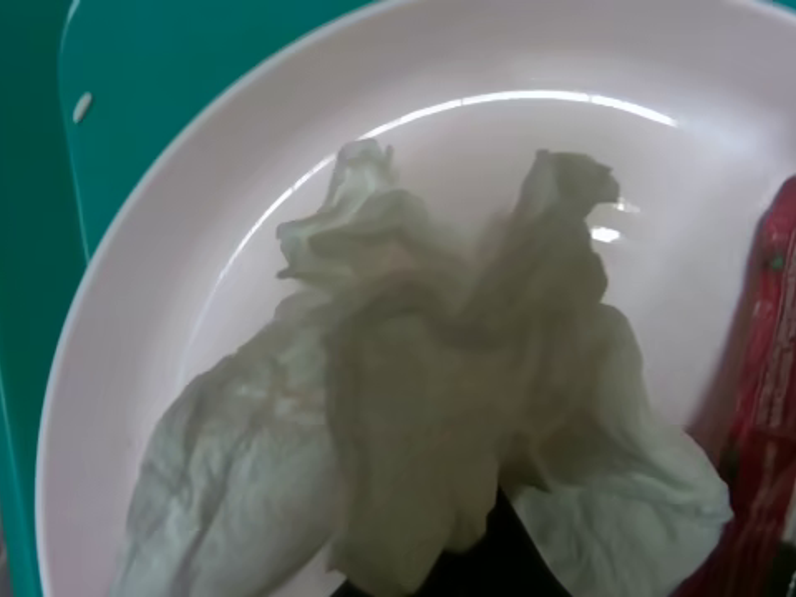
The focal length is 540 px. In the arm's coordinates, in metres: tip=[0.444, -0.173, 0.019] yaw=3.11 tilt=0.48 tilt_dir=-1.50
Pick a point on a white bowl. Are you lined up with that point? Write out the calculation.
White bowl: at (717, 97)
Going straight down, the gripper lands at: (455, 466)
Error right in the picture ≈ 0.049 m
Error up in the picture ≈ 0.074 m
Picture right, in the arm's axes = (cos(yaw), sin(yaw)) = (cos(3.11), sin(3.11)) = (-1.000, 0.032)
Picture up, in the arm's axes = (-sin(yaw), cos(yaw)) = (-0.032, -1.000)
Move = error right × picture right + error up × picture up = 0.049 × (-1.000, 0.032) + 0.074 × (-0.032, -1.000) = (-0.051, -0.072) m
Target = tip + move = (0.444, -0.173) + (-0.051, -0.072) = (0.393, -0.245) m
Distance to move = √((-0.051)² + (-0.072)²) = 0.088 m
Lined up (within 0.02 m)? 0.088 ≥ 0.02, so no
